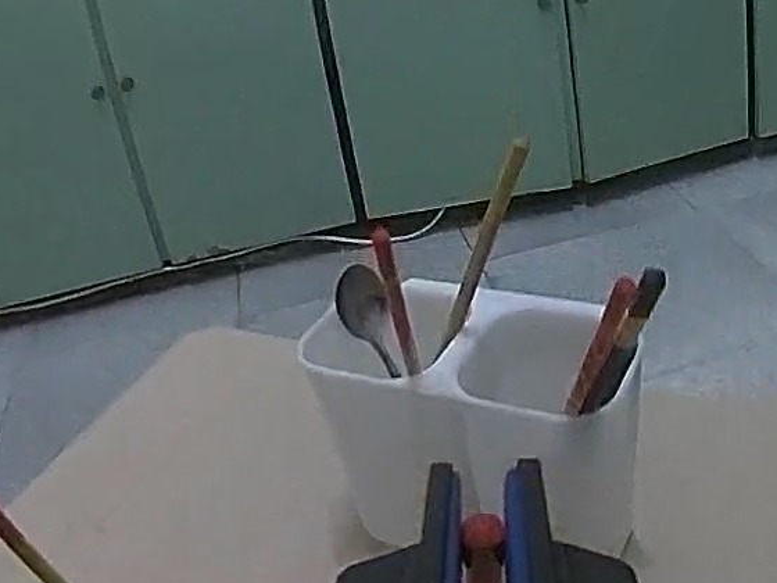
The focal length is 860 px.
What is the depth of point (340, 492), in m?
0.478
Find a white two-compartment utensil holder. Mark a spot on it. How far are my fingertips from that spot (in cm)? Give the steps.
Where the fingertips would meet: pixel (486, 503), depth ≈ 12.9 cm
White two-compartment utensil holder: pixel (483, 410), depth ≈ 34.1 cm
Forward = object depth - fingertip depth = 34.1 - 12.9 = 21.2 cm
Right of the fingertips ≈ 0.0 cm
Down from the fingertips ≈ 2.1 cm
Total distance = sqrt(forward^2 + right^2 + down^2) = sqrt(21.2^2 + 0.0^2 + 2.1^2) = 21.3 cm
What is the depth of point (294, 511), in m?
0.466
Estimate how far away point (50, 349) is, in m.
1.628
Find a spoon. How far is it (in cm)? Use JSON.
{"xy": [353, 303], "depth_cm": 41.6}
